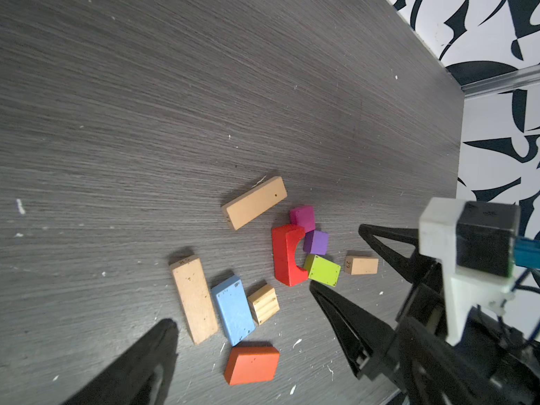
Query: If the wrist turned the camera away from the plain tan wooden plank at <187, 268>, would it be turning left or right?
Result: right
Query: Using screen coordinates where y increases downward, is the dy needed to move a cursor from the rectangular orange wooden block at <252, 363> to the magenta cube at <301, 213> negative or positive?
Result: negative
